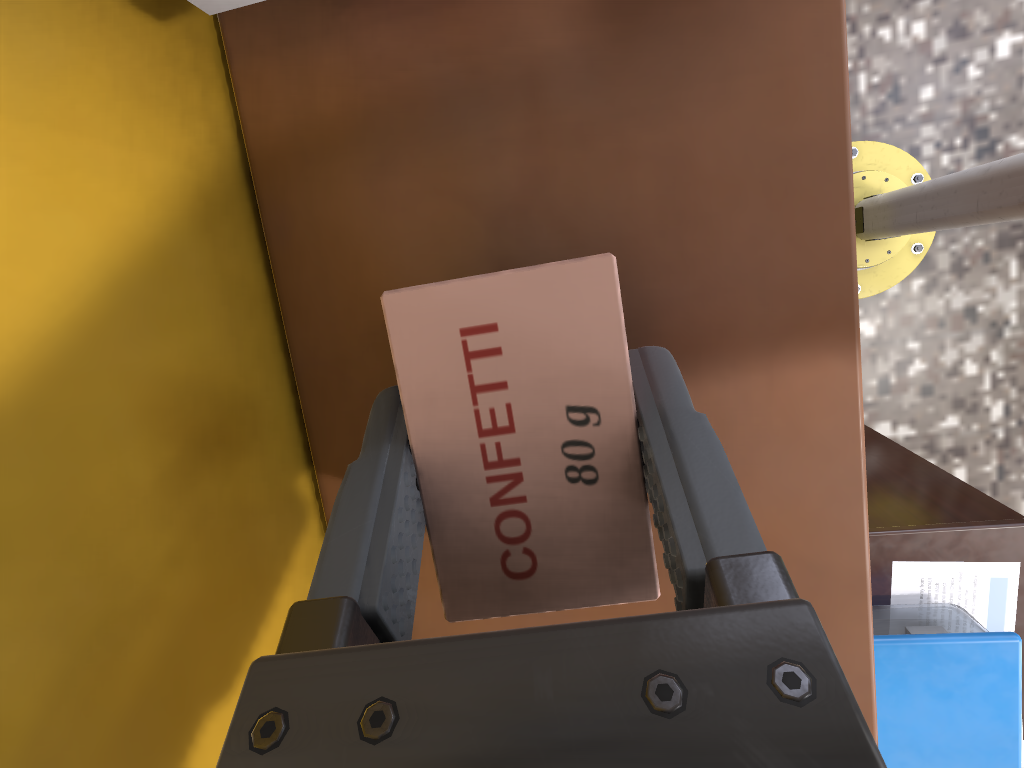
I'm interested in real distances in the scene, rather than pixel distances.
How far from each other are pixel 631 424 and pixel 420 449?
4.1 centimetres

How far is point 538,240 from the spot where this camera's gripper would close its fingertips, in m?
0.05

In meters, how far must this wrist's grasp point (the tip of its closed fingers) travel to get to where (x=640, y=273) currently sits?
0.05

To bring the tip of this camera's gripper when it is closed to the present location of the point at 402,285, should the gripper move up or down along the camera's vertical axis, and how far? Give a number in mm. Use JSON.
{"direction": "up", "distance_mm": 31}

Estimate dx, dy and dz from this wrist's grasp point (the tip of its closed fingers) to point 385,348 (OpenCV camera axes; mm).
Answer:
(-41, -13, 37)

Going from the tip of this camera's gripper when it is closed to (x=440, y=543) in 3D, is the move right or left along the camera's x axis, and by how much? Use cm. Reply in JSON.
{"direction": "left", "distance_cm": 1.7}

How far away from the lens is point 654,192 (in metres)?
0.15

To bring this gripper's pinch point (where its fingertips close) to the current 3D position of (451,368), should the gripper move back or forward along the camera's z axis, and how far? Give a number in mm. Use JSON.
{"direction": "back", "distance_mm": 23}

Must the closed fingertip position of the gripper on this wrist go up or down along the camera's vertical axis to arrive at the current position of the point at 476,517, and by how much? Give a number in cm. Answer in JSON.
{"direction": "down", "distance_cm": 2.5}

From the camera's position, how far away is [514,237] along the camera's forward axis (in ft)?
0.51

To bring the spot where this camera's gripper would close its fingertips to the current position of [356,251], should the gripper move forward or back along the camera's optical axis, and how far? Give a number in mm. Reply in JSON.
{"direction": "forward", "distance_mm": 33}

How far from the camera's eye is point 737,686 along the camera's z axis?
5.8cm

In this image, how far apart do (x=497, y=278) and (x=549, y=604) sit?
66mm

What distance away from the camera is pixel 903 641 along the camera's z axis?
671 mm

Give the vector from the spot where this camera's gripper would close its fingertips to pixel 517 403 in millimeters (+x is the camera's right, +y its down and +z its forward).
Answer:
(-2, 2, -22)

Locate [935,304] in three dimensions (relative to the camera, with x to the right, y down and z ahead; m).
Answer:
(1.024, -0.192, 1.356)

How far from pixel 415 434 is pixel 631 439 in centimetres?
4.2

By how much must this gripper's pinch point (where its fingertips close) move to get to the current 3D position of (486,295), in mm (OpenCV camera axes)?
(-8, -19, -25)

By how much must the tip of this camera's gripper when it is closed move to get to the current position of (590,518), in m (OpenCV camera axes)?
(0.013, 0.024, -0.019)

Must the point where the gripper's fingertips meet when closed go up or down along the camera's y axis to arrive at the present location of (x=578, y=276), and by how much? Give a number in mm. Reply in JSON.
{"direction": "up", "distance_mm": 22}
